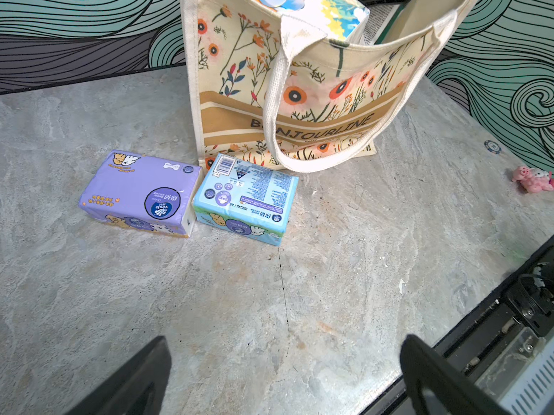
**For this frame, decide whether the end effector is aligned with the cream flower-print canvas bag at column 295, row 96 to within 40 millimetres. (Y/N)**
N

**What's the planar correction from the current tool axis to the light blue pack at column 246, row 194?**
Shift 58 millimetres left and 57 millimetres down.

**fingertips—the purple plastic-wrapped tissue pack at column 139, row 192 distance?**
It measures 321 millimetres.

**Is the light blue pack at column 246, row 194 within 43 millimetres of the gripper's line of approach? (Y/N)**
N

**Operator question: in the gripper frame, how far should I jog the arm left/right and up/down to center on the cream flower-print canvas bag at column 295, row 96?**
Go 13 millimetres right and 69 millimetres up.

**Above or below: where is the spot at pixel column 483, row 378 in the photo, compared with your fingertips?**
The spot at pixel column 483, row 378 appears below the fingertips in the photo.

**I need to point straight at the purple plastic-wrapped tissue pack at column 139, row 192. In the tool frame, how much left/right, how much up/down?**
Go 203 millimetres left and 46 millimetres down.

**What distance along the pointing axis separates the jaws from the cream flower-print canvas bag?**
Around 256 millimetres to go.

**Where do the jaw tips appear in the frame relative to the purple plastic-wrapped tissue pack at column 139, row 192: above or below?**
In the frame, the jaw tips are below the purple plastic-wrapped tissue pack at column 139, row 192.

